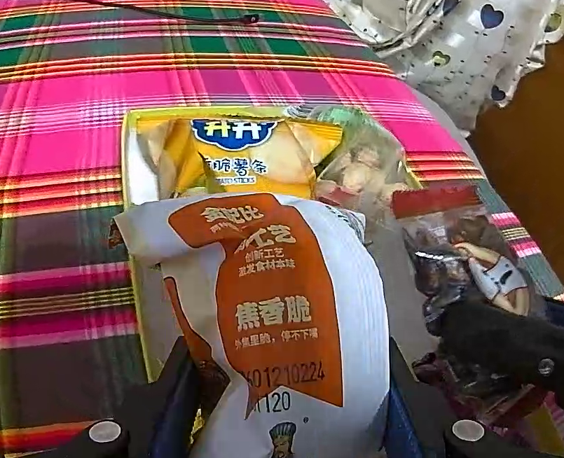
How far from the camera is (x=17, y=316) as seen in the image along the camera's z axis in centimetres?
16.4

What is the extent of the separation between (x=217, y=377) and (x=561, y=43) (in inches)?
39.38

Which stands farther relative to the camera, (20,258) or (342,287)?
(20,258)

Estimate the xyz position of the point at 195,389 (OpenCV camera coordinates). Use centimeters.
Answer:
(-2.0, 3.8, 9.5)

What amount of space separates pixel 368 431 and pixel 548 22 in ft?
3.001

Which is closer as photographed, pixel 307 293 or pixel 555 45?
pixel 307 293

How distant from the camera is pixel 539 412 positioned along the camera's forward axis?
15.6 centimetres

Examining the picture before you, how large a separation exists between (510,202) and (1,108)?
3.387 feet

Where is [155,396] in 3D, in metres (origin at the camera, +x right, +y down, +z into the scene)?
(-0.027, 0.036, 0.085)

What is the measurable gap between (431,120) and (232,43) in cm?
19.3

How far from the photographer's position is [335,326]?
0.284ft

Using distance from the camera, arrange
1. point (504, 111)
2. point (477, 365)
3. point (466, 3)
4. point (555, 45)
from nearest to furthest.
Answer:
1. point (477, 365)
2. point (466, 3)
3. point (555, 45)
4. point (504, 111)

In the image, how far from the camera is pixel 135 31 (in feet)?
1.157

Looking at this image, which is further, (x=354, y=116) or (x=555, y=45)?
(x=555, y=45)

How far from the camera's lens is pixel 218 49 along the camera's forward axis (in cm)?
35.8

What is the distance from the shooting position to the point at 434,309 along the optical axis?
0.445 ft

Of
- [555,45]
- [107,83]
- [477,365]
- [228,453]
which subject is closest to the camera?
[228,453]

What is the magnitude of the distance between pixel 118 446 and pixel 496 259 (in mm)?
141

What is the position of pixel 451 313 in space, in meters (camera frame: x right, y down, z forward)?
(0.056, 0.027, 0.132)

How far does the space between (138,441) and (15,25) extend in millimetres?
423

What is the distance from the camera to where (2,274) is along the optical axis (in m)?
0.175

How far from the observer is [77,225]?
0.204 meters

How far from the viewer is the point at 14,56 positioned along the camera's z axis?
0.294m
